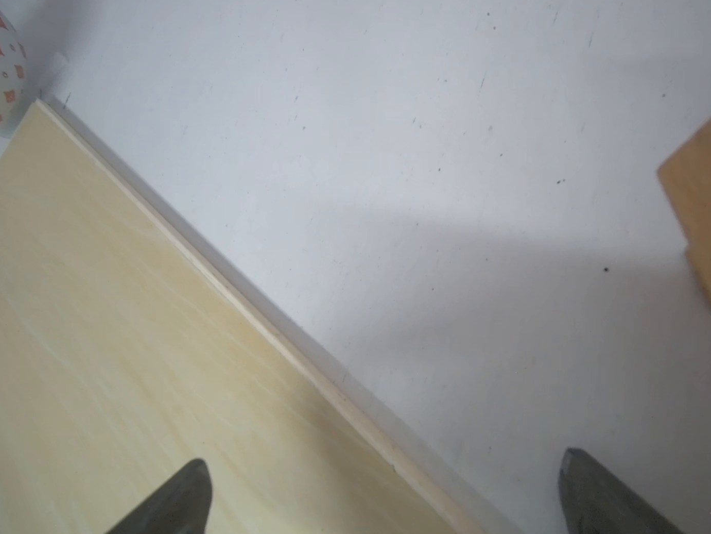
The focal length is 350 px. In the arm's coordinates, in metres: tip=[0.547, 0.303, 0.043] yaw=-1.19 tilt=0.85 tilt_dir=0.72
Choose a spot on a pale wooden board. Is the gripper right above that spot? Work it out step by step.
Pale wooden board: at (77, 362)
Going straight down, the gripper lands at: (378, 456)
Error right in the image ≈ -0.166 m
Error up in the image ≈ 0.032 m
Image right, in the arm's axes = (cos(yaw), sin(yaw)) = (cos(-1.19), sin(-1.19)) = (0.372, -0.928)
Image up, in the arm's axes = (-sin(yaw), cos(yaw)) = (0.928, 0.372)
Move = error right × image right + error up × image up = -0.166 × (0.372, -0.928) + 0.032 × (0.928, 0.372) = (-0.032, 0.166) m
New position = tip + move = (0.547, 0.303) + (-0.032, 0.166) = (0.515, 0.469) m
Length of the move = √((-0.032)² + 0.166²) = 0.169 m
Lined up (within 0.02 m)? 0.169 ≥ 0.02, so no
